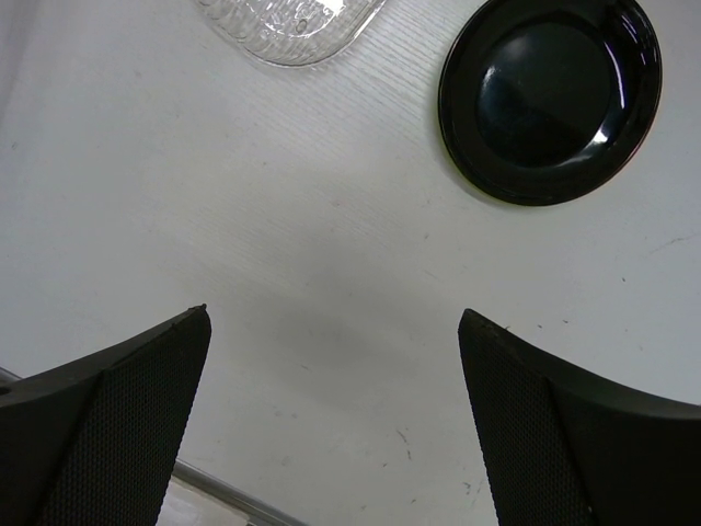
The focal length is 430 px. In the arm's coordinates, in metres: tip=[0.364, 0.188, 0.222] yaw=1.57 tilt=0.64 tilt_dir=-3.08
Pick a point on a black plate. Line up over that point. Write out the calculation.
Black plate: at (551, 82)
Going straight down, the gripper lands at: (355, 227)
Error right in the image ≈ 0.137 m
Error up in the image ≈ 0.109 m
Image right, in the arm's axes = (cos(yaw), sin(yaw)) = (cos(1.57), sin(1.57)) = (0.001, 1.000)
Image up, in the arm's axes = (-sin(yaw), cos(yaw)) = (-1.000, 0.001)
Move = error right × image right + error up × image up = 0.137 × (0.001, 1.000) + 0.109 × (-1.000, 0.001) = (-0.109, 0.137) m
Goal = tip + move = (0.364, 0.188) + (-0.109, 0.137) = (0.255, 0.325) m
Length of the move = √((-0.109)² + 0.137²) = 0.175 m
Already lined up (within 0.02 m)? 0.175 ≥ 0.02, so no
